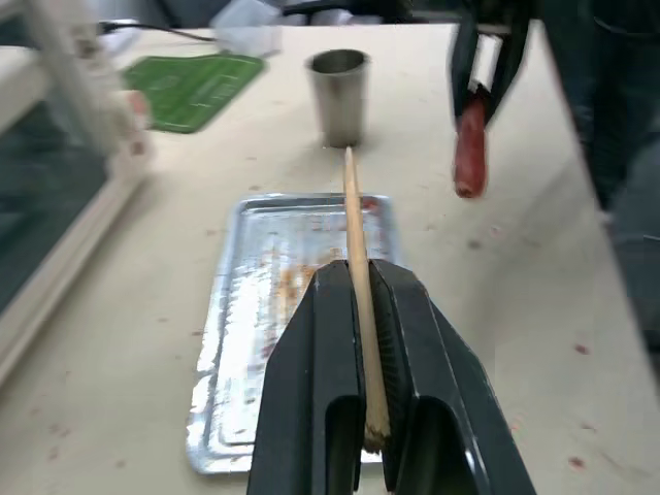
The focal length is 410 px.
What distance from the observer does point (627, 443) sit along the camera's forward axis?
0.209 metres

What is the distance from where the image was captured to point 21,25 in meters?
0.273

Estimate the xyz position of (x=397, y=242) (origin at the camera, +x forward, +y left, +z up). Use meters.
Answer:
(0.321, -0.060, 0.005)

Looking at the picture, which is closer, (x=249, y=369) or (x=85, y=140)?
(x=249, y=369)

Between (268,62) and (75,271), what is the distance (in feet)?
1.525

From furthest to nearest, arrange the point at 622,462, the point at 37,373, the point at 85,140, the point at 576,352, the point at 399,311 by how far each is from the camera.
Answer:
1. the point at 85,140
2. the point at 37,373
3. the point at 576,352
4. the point at 622,462
5. the point at 399,311

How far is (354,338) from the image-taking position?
6.8 centimetres

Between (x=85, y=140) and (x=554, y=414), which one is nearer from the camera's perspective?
(x=554, y=414)

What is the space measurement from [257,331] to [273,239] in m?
0.089

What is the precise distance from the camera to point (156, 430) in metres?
0.251

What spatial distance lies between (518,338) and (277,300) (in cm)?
16.5

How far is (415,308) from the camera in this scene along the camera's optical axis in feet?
0.239

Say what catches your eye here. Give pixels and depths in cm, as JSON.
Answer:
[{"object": "metal cup", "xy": [341, 94], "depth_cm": 39.1}, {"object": "wooden skewer", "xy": [356, 249], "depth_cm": 9.9}]

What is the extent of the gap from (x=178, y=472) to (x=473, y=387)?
0.225 meters

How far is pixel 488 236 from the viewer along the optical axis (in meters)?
0.321

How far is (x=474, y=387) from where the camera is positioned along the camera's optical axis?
0.205 feet

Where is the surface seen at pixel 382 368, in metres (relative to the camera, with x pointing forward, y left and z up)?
(0.072, -0.011, -0.021)

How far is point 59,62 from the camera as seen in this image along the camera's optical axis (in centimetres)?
29.6
